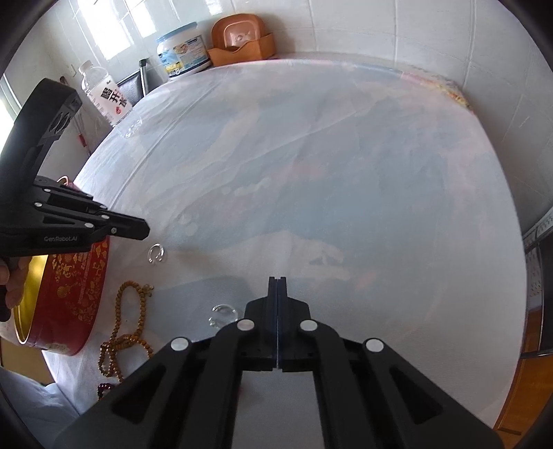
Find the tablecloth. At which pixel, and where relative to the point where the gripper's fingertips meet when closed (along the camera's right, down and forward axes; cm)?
[346, 166], offset (6.4, -9.8, 6.2)

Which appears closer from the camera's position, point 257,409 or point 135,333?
point 257,409

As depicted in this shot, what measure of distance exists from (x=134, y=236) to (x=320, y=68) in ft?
1.34

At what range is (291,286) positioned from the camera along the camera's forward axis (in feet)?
0.49

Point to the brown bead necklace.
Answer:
(133, 321)

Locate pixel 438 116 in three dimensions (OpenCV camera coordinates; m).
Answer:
(0.231, -0.165, 0.209)

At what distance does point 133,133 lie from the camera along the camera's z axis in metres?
0.35

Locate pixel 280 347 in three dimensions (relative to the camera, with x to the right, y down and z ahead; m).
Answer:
(0.001, 0.044, 0.070)

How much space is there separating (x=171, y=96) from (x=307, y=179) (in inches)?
17.85

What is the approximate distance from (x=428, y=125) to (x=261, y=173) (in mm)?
227

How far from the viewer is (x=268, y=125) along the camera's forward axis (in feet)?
0.80

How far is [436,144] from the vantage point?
0.19 metres

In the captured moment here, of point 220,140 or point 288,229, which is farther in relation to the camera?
point 220,140

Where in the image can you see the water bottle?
(104, 93)

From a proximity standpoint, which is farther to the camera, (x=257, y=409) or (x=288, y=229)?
(x=288, y=229)

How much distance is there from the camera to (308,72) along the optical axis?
31.2 centimetres

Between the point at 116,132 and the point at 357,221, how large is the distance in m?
0.61

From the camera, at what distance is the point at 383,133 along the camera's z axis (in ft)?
0.67

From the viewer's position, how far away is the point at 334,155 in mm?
201

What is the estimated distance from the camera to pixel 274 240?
0.556 feet
